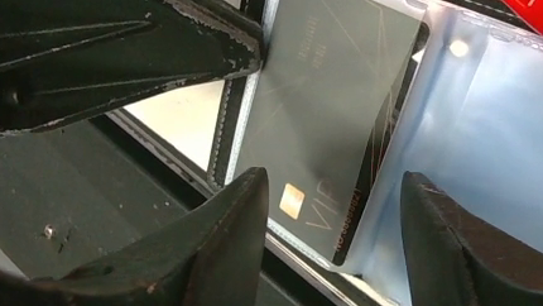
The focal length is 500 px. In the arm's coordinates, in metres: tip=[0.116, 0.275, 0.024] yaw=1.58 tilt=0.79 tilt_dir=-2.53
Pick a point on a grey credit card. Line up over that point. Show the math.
Grey credit card: at (336, 77)
Going straight down, the gripper lands at: (360, 163)
Offset right in the image: about -0.010 m
Offset up in the image: about 0.027 m
Image right, in the arm's axes = (cos(yaw), sin(yaw)) = (cos(1.58), sin(1.58)) = (-0.009, 1.000)
Image up, in the arm's axes = (-sin(yaw), cos(yaw)) = (-1.000, -0.009)
Move = offset right * image right + offset up * image up = -0.010 * (-0.009, 1.000) + 0.027 * (-1.000, -0.009) = (-0.027, -0.010) m
Target = tip + move = (0.116, 0.275) + (-0.027, -0.010) = (0.089, 0.265) m
Length of the move = sqrt((-0.027)^2 + (-0.010)^2) = 0.029 m
Already lined up (within 0.02 m)? 0.029 >= 0.02, so no
